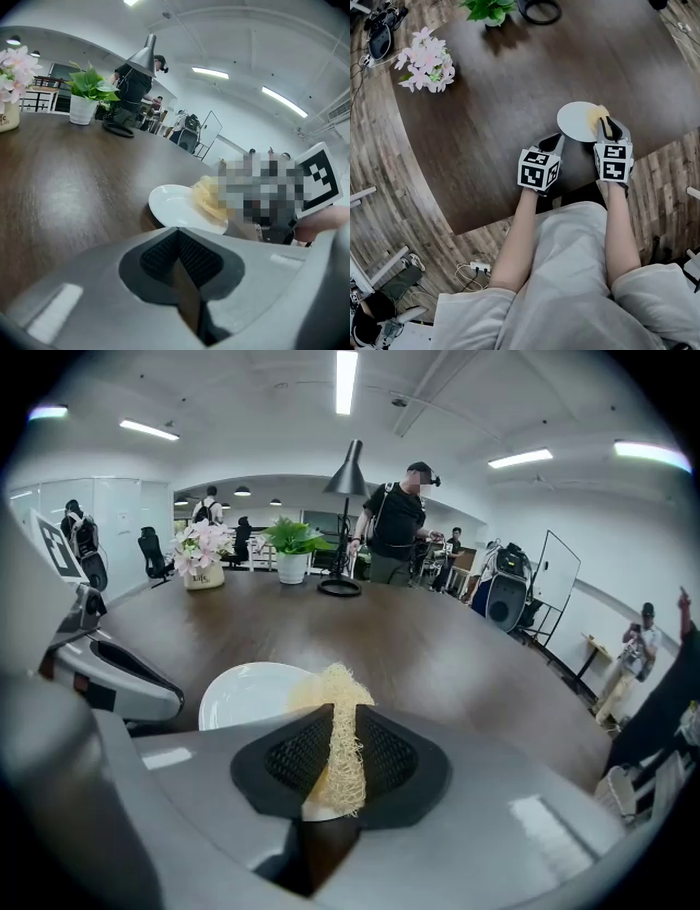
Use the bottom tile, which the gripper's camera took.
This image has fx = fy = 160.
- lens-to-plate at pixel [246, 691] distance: 15.1 centimetres
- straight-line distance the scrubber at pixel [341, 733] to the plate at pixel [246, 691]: 11.3 centimetres
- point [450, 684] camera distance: 20.9 centimetres
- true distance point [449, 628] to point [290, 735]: 41.9 centimetres
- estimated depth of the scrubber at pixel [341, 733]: 10.1 centimetres
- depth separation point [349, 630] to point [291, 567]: 17.2 centimetres
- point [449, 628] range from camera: 37.6 centimetres
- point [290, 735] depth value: 6.6 centimetres
